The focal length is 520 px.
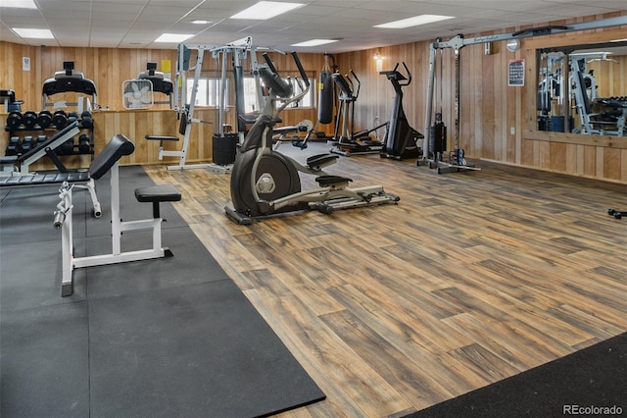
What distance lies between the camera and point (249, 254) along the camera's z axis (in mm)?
3734

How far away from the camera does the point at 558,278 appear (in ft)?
10.4

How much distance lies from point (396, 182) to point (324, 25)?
2883 millimetres

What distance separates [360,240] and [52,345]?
2.35 m

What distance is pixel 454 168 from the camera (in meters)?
7.51

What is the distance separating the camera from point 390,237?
13.5 feet

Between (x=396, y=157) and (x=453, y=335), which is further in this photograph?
(x=396, y=157)

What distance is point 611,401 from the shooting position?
70.5 inches

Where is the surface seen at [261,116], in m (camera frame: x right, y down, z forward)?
(-0.48, -0.84, 4.70)

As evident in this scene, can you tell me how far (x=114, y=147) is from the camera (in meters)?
3.36

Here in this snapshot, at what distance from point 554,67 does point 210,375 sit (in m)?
7.14

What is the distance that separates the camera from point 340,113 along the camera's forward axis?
11602 millimetres

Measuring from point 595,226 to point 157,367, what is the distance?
381cm

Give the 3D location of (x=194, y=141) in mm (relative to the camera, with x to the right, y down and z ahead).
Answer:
(-1944, -1096, 8453)

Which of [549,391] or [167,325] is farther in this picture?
[167,325]

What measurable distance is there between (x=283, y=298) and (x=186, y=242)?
1388mm

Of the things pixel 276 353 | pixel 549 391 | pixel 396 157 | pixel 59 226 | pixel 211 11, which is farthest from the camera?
pixel 396 157

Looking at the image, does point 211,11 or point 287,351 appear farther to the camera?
point 211,11

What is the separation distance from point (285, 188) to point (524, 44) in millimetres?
5064

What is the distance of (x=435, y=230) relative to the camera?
4.36 meters

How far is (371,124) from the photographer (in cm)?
1195

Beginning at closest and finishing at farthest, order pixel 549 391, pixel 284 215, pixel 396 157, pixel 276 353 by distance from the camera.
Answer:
pixel 549 391 → pixel 276 353 → pixel 284 215 → pixel 396 157

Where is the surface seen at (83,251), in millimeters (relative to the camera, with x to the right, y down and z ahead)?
(-1679, 312, 3783)
